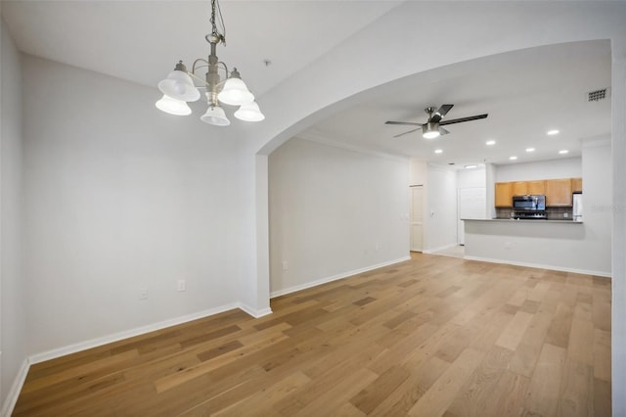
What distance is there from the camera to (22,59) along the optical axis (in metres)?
2.22

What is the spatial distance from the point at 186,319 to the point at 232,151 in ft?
7.34

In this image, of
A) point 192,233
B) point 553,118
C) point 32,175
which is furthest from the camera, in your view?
point 553,118

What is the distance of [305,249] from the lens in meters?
4.23

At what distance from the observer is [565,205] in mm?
6664

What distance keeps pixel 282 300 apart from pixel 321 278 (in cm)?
98

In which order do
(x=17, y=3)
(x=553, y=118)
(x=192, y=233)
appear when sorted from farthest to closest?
(x=553, y=118) > (x=192, y=233) > (x=17, y=3)

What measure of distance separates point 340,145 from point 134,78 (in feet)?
10.7

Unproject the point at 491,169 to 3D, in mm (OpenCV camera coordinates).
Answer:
(5579, -1207, 7684)

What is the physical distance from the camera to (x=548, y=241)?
5.39 metres

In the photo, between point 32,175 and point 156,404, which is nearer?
point 156,404

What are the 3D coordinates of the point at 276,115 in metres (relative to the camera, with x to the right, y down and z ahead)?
(-0.42, -1.06, 2.82)

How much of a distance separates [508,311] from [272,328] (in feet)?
9.92

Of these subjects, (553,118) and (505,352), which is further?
(553,118)

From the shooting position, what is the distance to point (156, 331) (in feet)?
9.12

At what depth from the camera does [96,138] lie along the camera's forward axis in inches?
99.0

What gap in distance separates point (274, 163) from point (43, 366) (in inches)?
127

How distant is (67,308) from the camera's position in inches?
93.0

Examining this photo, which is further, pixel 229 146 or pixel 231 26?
pixel 229 146

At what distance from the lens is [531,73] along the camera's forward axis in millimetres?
2547

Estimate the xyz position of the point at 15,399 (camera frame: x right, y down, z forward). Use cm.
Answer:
(-216, 139, 178)

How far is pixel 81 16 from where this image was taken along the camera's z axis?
72.2 inches

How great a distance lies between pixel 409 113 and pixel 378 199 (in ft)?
7.72
